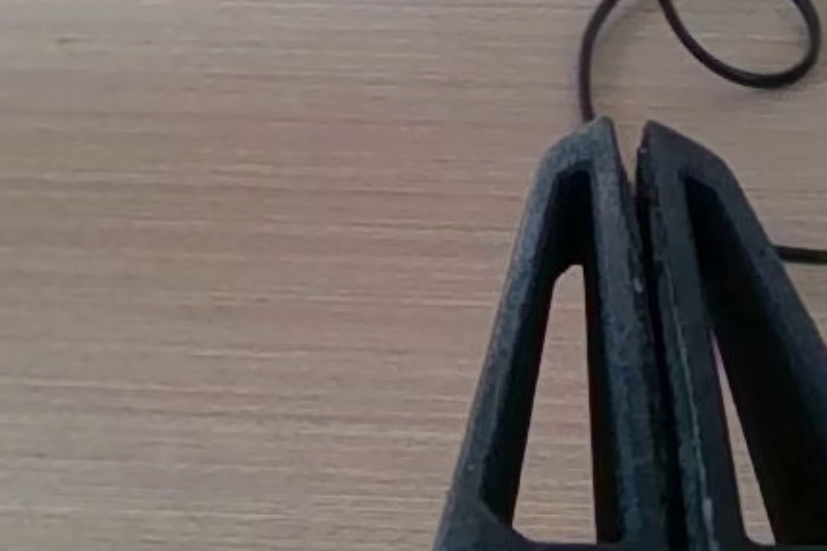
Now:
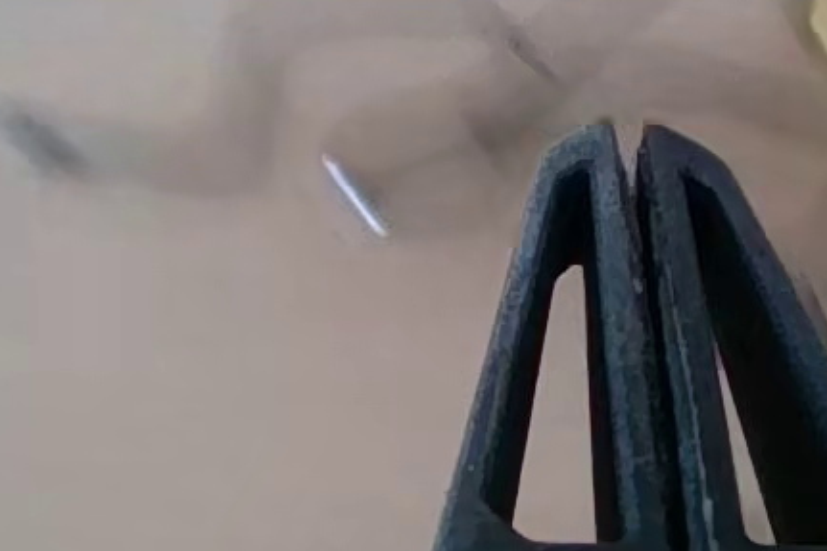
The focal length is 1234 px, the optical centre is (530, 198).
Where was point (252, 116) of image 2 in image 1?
out of view
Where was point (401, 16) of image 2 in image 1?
out of view
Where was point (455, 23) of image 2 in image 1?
out of view
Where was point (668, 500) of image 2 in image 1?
on the gripper
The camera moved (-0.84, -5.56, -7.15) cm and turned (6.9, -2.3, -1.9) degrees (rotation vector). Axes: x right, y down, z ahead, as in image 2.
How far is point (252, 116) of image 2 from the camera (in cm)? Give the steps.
Match in image 1: out of view, so can't triangulate
Estimated depth ≈ 53.4 cm
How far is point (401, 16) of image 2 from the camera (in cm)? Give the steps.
Match in image 1: out of view, so can't triangulate
Estimated depth ≈ 59.5 cm
